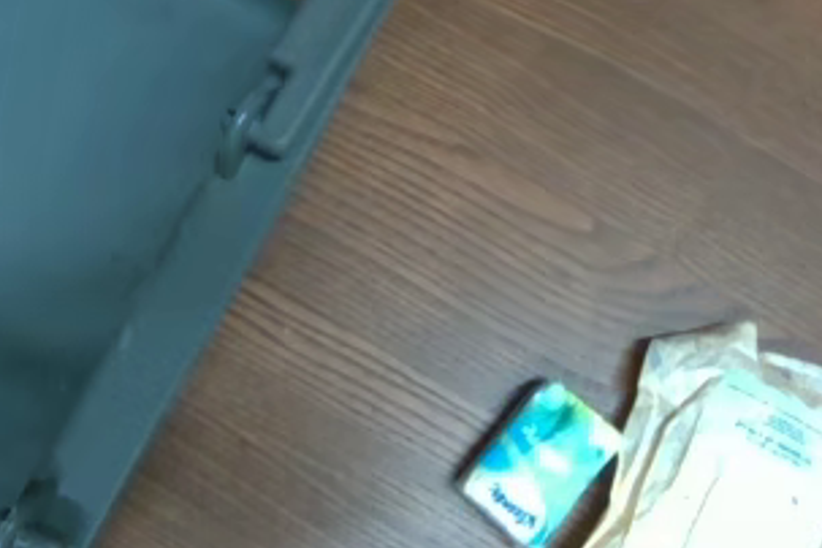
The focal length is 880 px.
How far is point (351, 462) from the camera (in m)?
0.455
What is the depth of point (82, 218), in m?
0.426
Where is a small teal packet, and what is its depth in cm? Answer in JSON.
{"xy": [552, 448], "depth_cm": 44.0}
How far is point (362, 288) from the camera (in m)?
0.467
